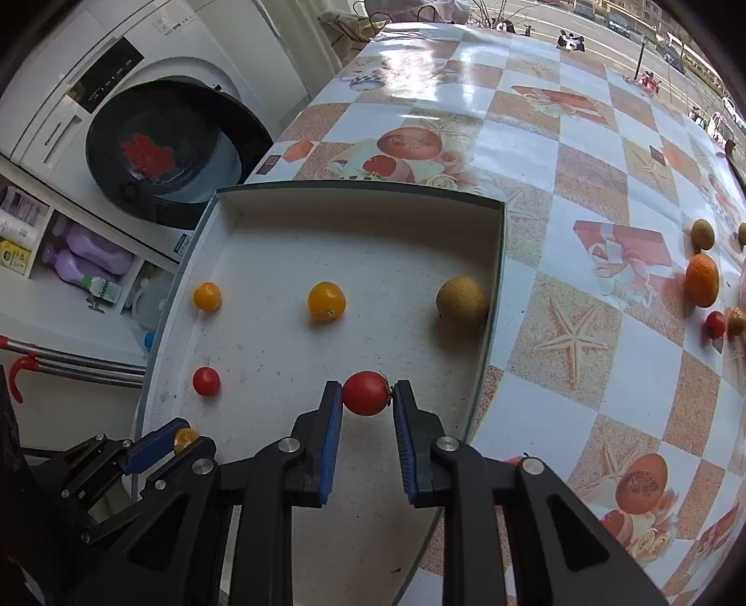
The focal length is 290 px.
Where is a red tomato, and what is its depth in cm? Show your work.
Location: (366, 393)
Endpoints: (366, 370), (366, 416)
Size in the image = 416 - 370 = 46 px
Actual size ≈ 2.0 cm
Depth = focal length · actual size / size in the image = 290 · 2.0 / 46 = 12.6 cm
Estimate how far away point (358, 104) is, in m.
0.226
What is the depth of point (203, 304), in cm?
18.4
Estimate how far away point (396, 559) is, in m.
0.122
